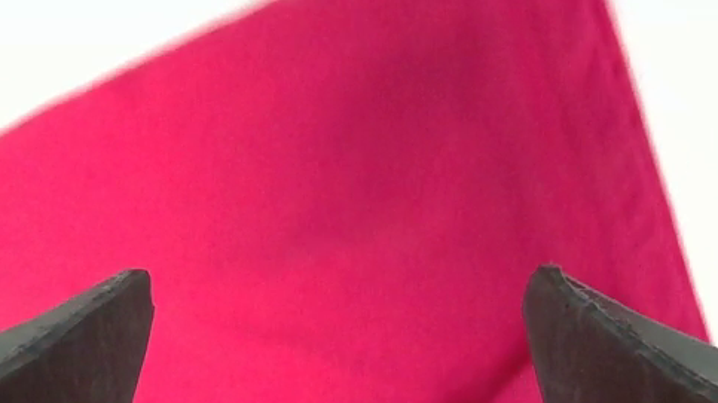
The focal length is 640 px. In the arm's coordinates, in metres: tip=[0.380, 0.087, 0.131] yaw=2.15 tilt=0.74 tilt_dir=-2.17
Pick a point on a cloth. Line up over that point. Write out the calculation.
Cloth: at (375, 150)
Going straight down, the gripper lands at: (431, 185)
Offset right in the picture ~ -0.022 m
Offset up in the picture ~ 0.013 m
Picture right, in the arm's axes = (cos(yaw), sin(yaw)) = (cos(2.15), sin(2.15)) = (-0.547, 0.837)
Picture up, in the arm's axes = (-sin(yaw), cos(yaw)) = (-0.837, -0.547)
Move = offset right * picture right + offset up * picture up = -0.022 * (-0.547, 0.837) + 0.013 * (-0.837, -0.547) = (0.001, -0.026) m
Goal = tip + move = (0.380, 0.087) + (0.001, -0.026) = (0.381, 0.061) m
Distance to move = sqrt(0.001**2 + (-0.026)**2) = 0.026 m
Lined up already (within 0.02 m)? 0.026 >= 0.02, so no
